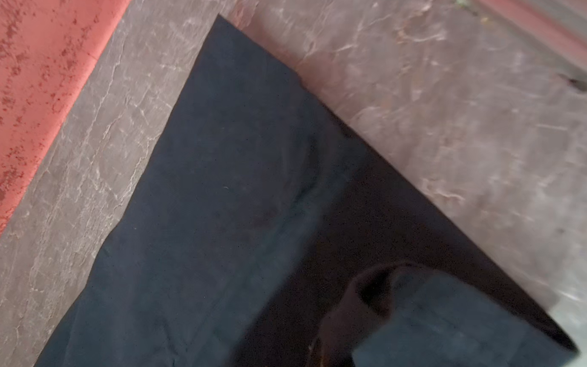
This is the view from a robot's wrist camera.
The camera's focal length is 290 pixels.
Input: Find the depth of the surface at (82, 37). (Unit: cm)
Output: about 32.5 centimeters
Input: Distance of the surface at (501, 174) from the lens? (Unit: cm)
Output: about 13.9 centimeters
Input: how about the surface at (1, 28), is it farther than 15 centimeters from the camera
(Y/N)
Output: Y
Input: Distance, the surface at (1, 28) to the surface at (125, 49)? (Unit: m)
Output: about 0.095 meters
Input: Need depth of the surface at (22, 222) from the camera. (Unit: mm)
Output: about 378 millimeters
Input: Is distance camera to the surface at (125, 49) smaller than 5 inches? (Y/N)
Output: N
